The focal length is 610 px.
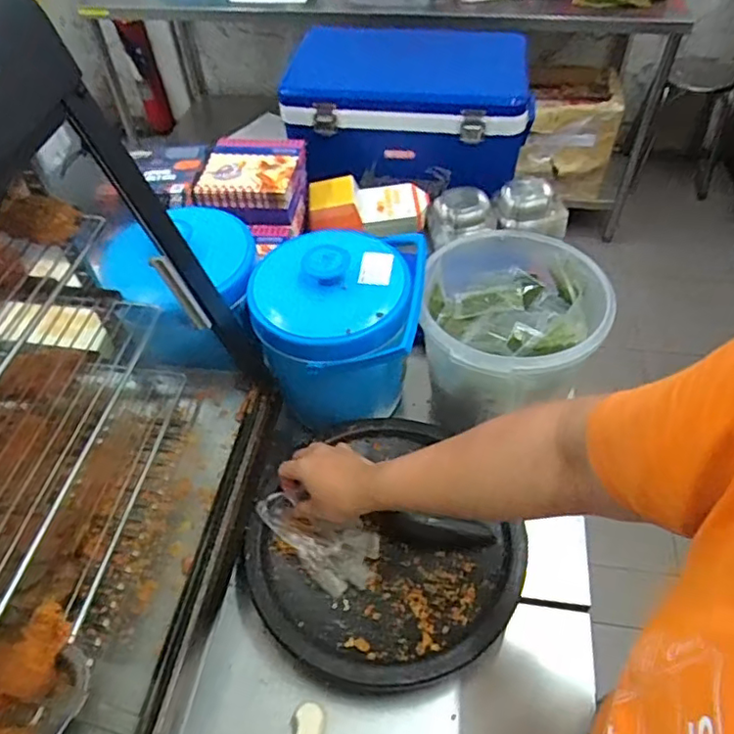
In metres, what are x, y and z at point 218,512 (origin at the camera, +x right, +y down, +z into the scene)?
(-0.177, 0.173, 0.729)

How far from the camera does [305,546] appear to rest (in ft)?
2.457

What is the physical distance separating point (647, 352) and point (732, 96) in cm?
116.7

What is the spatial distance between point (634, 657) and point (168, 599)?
49.0 cm

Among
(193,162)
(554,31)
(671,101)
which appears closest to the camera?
(193,162)

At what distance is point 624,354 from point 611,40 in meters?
0.965

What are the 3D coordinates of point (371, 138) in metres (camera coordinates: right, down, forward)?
(0.009, -0.465, 1.246)

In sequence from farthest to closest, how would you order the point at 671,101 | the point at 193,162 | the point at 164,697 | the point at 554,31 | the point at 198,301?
the point at 671,101
the point at 554,31
the point at 193,162
the point at 198,301
the point at 164,697

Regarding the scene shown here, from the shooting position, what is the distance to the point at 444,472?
0.603 m

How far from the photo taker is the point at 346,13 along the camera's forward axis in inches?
81.66

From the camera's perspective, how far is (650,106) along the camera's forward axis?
217.2 centimetres

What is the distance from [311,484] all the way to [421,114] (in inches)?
31.34

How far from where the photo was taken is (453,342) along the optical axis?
0.745 metres

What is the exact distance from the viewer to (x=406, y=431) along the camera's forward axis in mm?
875

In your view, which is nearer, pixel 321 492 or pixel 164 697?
pixel 164 697

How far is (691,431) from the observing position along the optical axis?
36.3 centimetres

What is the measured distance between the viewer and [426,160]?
4.143 ft

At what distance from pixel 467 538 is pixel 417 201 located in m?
0.715

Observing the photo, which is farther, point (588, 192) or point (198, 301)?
point (588, 192)

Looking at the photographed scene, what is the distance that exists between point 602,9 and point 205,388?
5.412 ft

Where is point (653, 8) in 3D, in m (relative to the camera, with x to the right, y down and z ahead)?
(0.823, -1.031, 1.759)

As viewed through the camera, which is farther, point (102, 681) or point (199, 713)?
point (199, 713)

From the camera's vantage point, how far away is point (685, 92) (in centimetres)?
220.7
